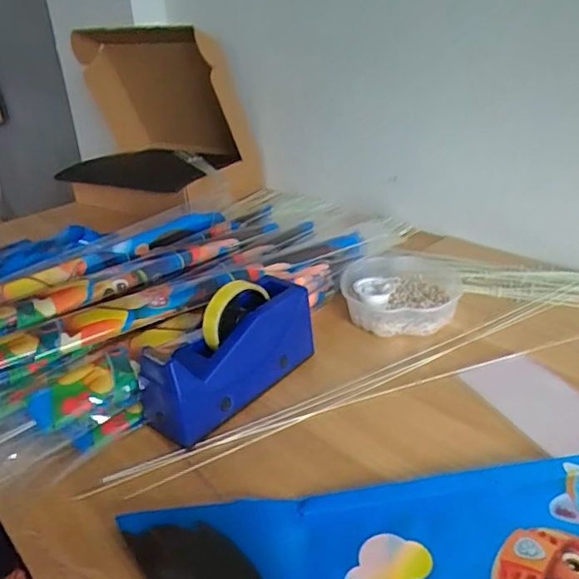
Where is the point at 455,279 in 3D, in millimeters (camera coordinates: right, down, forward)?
(234, -13, 768)

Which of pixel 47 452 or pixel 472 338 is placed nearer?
pixel 47 452

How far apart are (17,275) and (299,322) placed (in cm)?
39.6

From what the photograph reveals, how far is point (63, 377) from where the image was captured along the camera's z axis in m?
0.55

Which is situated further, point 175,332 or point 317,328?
point 317,328

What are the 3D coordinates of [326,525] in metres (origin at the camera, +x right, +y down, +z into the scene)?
(0.030, 0.194, 0.448)

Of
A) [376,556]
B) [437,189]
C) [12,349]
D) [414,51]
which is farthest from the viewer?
[437,189]

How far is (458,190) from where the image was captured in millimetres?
1729

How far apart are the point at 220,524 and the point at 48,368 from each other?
0.26 m

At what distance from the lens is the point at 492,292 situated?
0.75 metres

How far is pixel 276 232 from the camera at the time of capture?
0.86m

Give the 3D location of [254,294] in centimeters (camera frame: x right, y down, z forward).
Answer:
(-3.8, 0.6, 58.9)

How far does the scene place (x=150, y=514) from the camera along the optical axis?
45.1 cm

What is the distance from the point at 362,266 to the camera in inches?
30.83

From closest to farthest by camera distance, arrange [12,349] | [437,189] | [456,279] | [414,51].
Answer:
[12,349]
[456,279]
[414,51]
[437,189]

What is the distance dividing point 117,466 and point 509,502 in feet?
1.16

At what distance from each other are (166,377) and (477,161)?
1.43 m

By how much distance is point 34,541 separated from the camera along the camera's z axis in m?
0.45

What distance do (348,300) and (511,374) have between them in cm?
21.3

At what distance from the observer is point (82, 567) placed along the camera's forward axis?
0.42 metres

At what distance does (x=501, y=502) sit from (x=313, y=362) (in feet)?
0.92

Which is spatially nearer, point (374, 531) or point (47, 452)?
point (374, 531)

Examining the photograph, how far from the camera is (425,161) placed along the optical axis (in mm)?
1617
